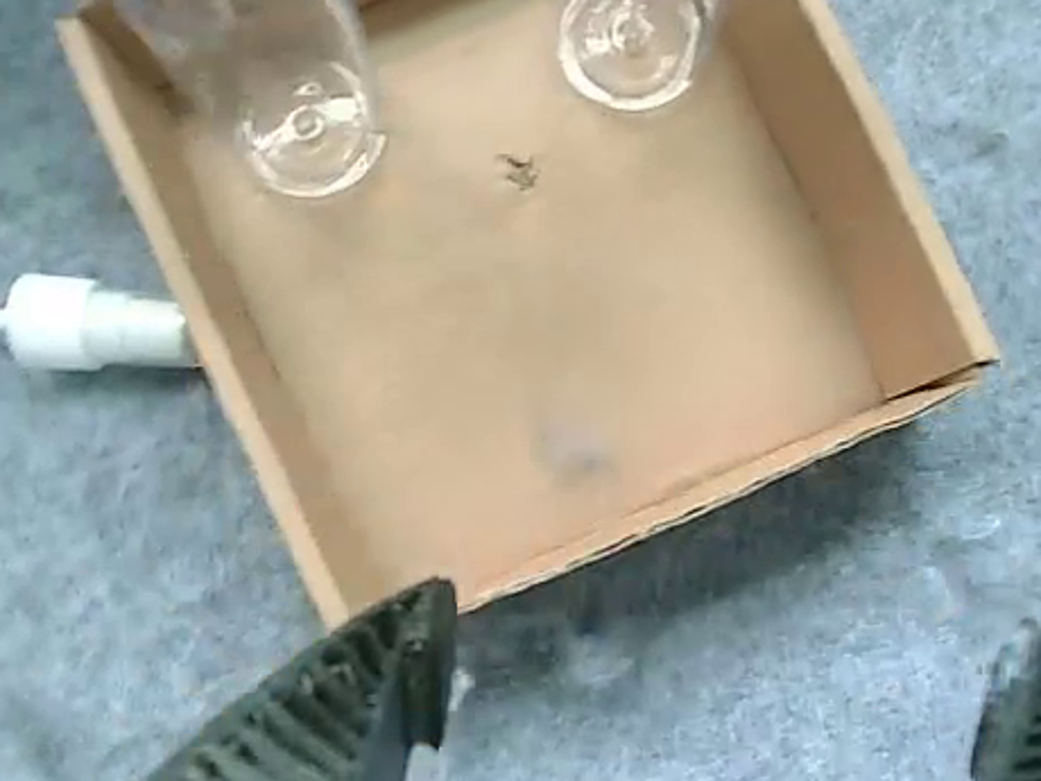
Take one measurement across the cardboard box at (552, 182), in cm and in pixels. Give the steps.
Actual size ≈ 15.7 cm
Endpoints: (198, 342), (850, 48)
Apparent size = √((850 − 198)² + (342 − 48)²) = 715 px
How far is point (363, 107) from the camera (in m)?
0.26
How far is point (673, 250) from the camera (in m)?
0.26
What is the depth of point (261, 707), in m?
0.10
